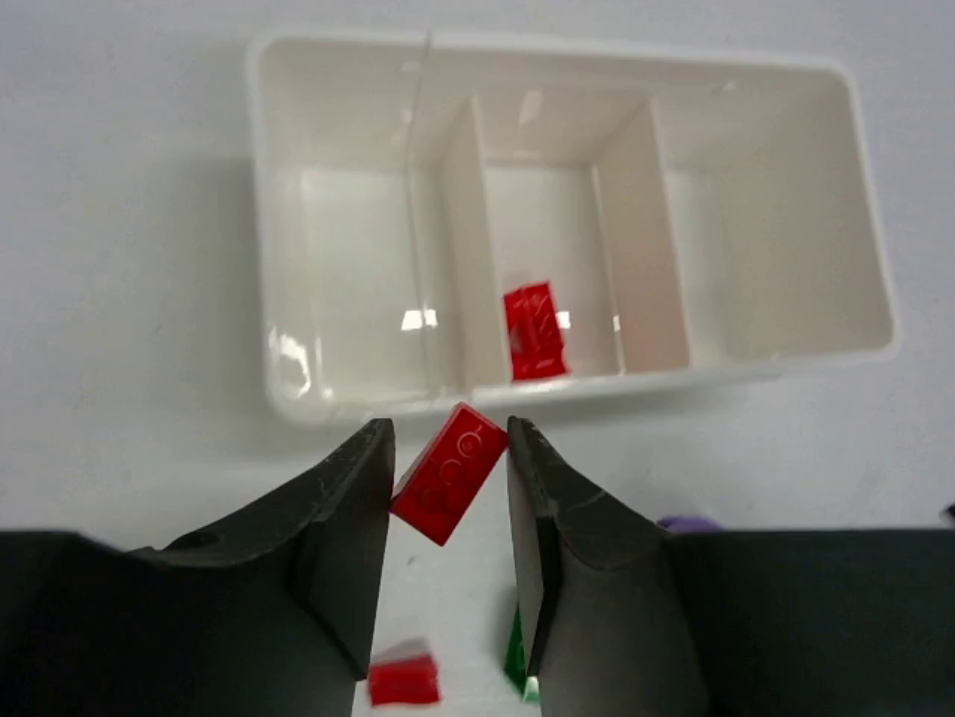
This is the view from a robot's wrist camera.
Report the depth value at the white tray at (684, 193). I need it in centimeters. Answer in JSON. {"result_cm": 34.1}
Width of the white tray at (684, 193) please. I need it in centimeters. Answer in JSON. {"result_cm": 14.1}
